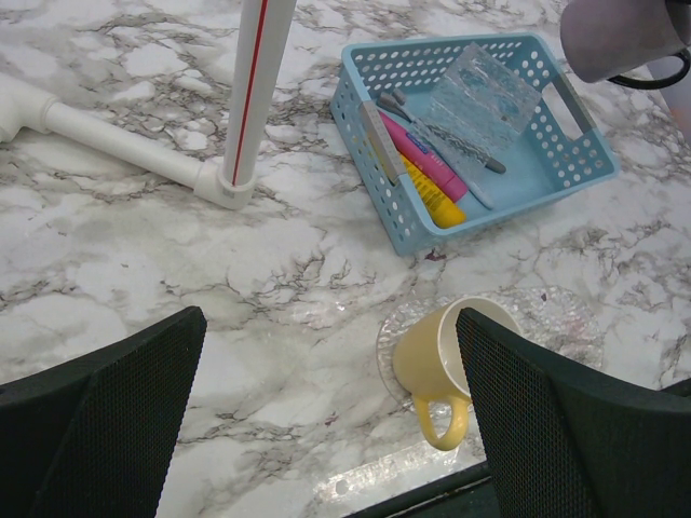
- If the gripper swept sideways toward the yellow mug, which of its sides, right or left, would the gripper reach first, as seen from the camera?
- left
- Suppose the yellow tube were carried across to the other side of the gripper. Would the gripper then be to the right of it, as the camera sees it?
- yes
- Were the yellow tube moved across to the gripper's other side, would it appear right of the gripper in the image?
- no
